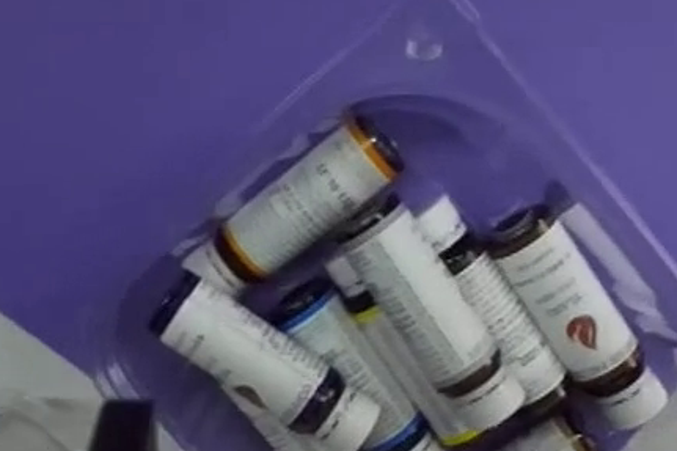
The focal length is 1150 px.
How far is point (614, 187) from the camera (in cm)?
38.4
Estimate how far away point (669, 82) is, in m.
0.373
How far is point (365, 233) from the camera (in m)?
0.350
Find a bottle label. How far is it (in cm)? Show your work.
Position in the image: (545, 269)
Opposite edges: (528, 243), (612, 369)
Size in the image = sqrt((612 - 528)^2 + (369 - 243)^2) = 151 px
Real size: about 5.0 cm
Distance from the camera = focal length * real size / size in the image = 1150 * 5.0 / 151 = 38.1 cm
